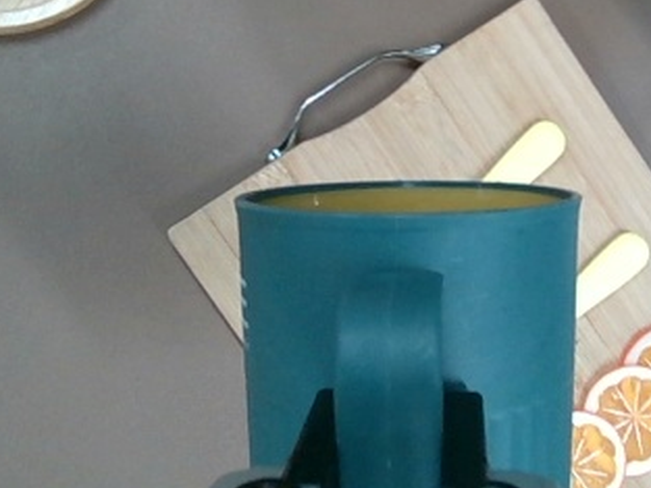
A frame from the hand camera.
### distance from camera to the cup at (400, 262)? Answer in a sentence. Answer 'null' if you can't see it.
The cup at (400, 262) sits 149 millimeters from the camera.

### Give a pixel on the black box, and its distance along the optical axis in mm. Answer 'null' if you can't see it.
null

